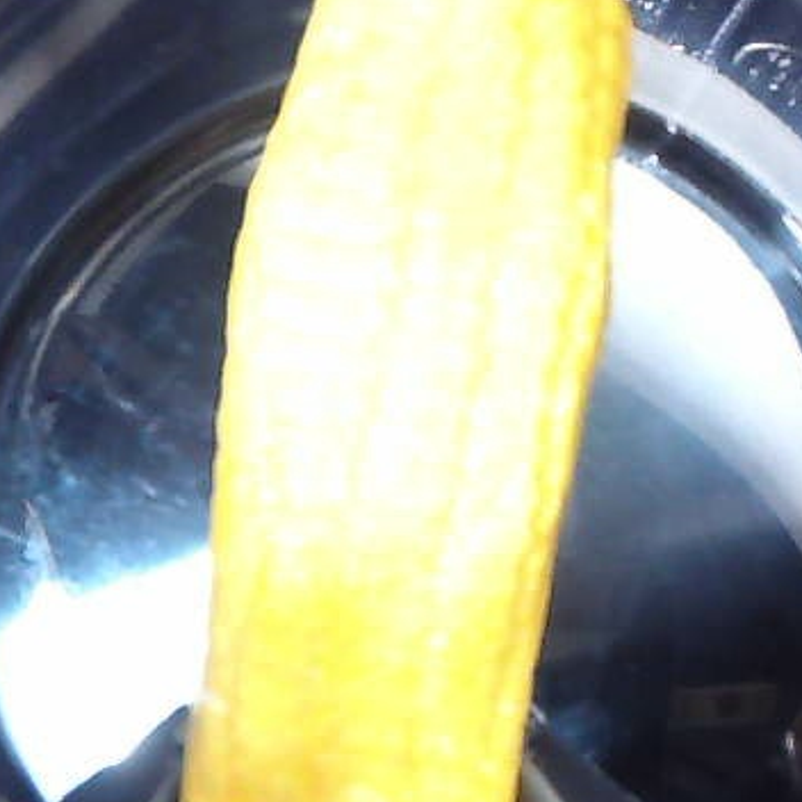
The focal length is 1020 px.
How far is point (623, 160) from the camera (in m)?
0.161
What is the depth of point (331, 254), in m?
0.100
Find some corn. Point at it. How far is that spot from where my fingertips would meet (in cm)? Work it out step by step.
Where the fingertips would meet: pixel (366, 778), depth ≈ 12.3 cm
Corn: pixel (395, 511), depth ≈ 10.3 cm
Forward = object depth - fingertip depth = 10.3 - 12.3 = -2.0 cm
Right of the fingertips ≈ 0.3 cm
Down from the fingertips ≈ -3.2 cm
Distance = sqrt(forward^2 + right^2 + down^2) = sqrt((-2.0)^2 + 0.3^2 + (-3.2)^2) = 3.8 cm
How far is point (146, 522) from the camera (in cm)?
17.2
